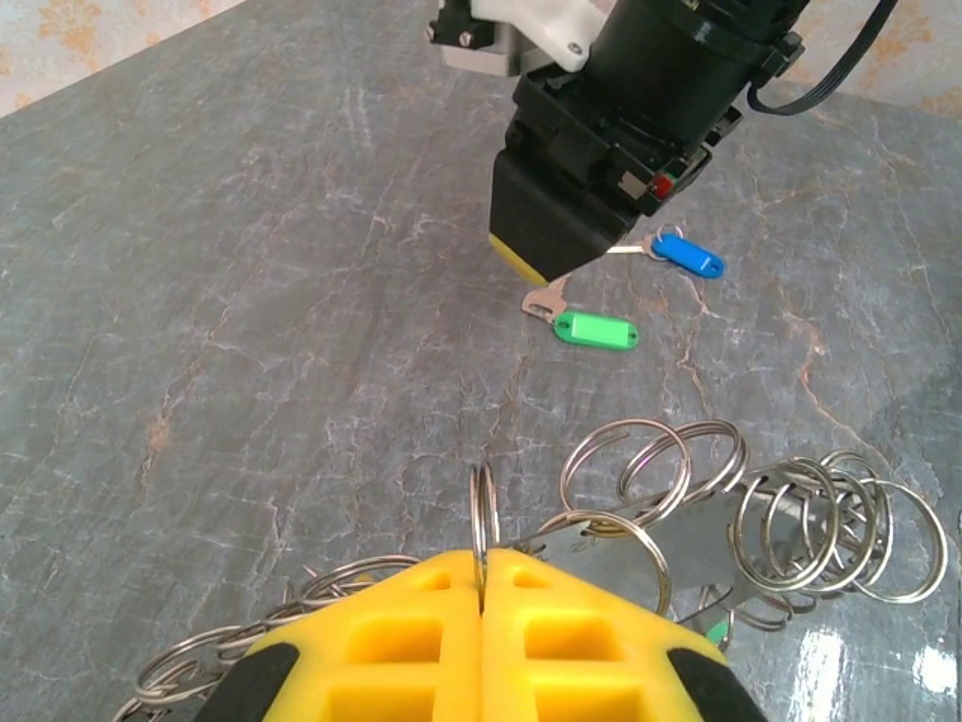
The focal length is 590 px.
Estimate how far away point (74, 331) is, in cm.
33.5
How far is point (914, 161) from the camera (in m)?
0.463
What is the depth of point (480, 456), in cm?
29.0
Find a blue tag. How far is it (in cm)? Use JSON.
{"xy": [686, 256], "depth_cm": 37.8}
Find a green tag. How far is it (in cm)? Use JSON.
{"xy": [598, 330], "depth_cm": 33.7}
